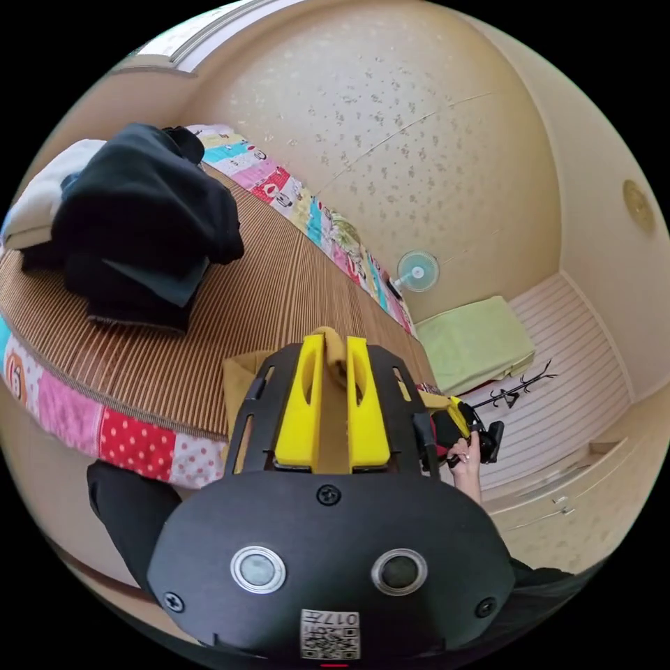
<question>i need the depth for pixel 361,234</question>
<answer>around 58.1in</answer>
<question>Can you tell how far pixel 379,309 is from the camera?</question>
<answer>around 43.6in</answer>
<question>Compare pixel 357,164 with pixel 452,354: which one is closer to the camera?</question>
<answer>pixel 357,164</answer>
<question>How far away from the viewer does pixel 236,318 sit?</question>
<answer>around 14.0in</answer>
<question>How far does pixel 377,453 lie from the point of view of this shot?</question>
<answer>around 2.5in</answer>
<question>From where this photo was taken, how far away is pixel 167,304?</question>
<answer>around 7.8in</answer>
